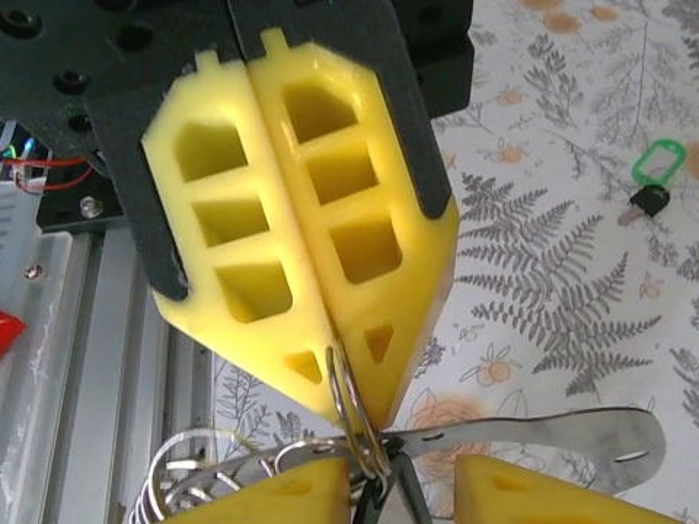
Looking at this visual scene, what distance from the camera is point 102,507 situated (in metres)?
0.266

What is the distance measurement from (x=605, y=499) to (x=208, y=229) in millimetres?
71

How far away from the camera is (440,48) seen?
137mm

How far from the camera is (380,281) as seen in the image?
93 mm

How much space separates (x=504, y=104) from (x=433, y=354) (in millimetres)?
204

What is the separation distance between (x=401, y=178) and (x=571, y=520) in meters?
0.055

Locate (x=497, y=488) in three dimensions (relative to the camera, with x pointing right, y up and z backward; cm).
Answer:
(2.0, -3.1, -7.6)

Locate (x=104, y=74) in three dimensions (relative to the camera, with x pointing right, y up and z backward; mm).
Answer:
(-42, 32, -100)

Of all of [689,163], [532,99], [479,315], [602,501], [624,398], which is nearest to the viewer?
[602,501]

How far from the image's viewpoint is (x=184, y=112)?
0.093m

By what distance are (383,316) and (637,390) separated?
0.228m

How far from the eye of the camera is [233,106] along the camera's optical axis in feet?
0.299

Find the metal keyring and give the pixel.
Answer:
(351,392)

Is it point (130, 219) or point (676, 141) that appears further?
point (676, 141)

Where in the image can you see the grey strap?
(567, 435)

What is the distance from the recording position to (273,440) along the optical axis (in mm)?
274

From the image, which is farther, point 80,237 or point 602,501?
point 80,237

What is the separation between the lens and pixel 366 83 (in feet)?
0.300

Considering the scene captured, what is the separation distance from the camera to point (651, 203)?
0.330m
